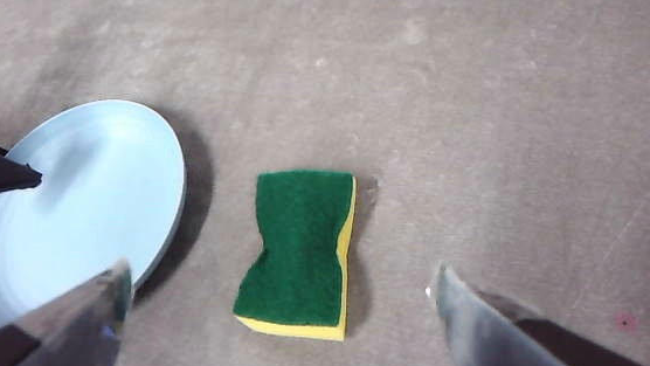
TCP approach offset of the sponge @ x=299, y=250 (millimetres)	169
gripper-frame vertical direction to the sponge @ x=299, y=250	down
